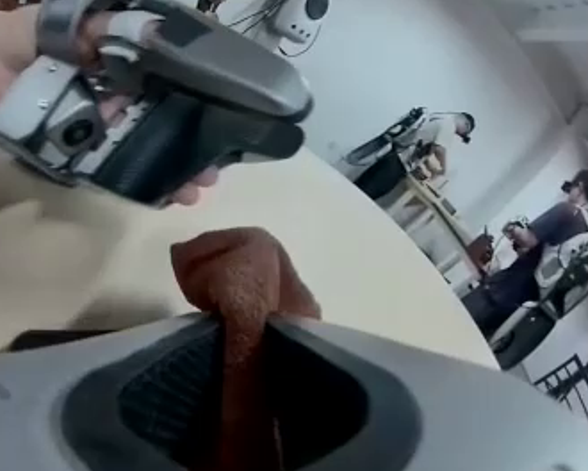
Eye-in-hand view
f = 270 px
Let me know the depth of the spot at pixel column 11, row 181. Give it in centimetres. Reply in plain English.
The camera is separated from the spot at pixel column 11, row 181 by 11 cm.
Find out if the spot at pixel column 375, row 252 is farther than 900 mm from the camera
no
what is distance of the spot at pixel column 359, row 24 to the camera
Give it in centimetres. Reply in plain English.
The spot at pixel column 359, row 24 appears at a camera distance of 224 cm.
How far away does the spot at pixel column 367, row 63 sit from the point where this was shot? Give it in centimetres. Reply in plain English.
The estimated depth of the spot at pixel column 367, row 63 from the camera is 246 cm.
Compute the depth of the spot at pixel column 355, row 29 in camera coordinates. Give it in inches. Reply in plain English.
The depth of the spot at pixel column 355, row 29 is 89 in.
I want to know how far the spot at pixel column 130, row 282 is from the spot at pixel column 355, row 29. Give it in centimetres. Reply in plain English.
The estimated distance from the spot at pixel column 355, row 29 to the spot at pixel column 130, row 282 is 309 cm.
